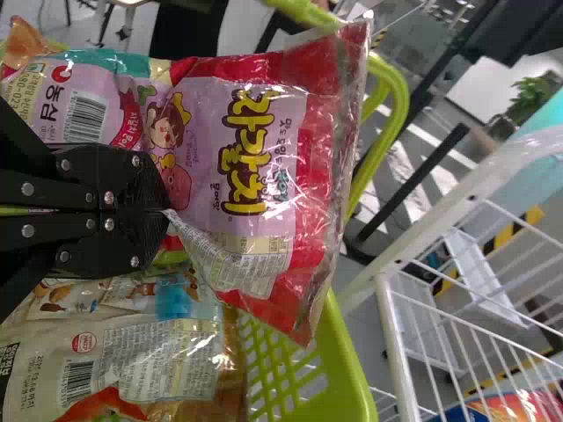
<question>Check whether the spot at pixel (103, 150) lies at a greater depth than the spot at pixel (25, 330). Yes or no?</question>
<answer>No</answer>
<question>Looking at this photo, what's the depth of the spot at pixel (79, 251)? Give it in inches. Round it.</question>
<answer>5 in</answer>
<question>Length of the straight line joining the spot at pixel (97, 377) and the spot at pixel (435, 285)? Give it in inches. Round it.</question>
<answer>83 in</answer>
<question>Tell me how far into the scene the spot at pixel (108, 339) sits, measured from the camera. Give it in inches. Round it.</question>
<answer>10 in</answer>
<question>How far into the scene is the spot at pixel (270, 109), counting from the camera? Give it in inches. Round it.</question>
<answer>6 in</answer>
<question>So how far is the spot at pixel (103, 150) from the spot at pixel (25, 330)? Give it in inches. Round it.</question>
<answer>8 in</answer>
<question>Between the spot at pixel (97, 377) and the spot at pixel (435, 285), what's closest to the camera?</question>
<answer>The spot at pixel (97, 377)</answer>
